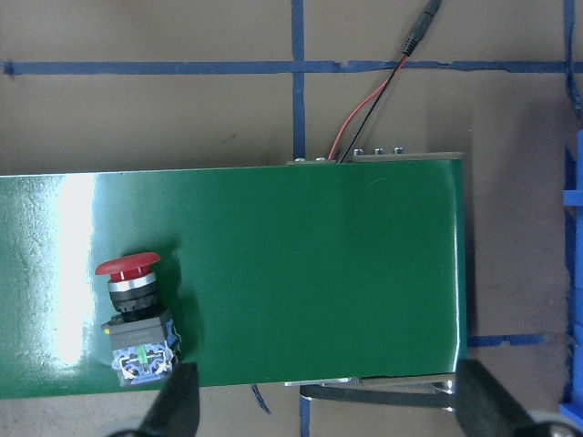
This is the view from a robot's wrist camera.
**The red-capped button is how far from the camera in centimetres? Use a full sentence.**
The distance between the lens and the red-capped button is 27.1 cm.

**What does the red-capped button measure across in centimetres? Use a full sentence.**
From the image, the width of the red-capped button is estimated at 1.5 cm.

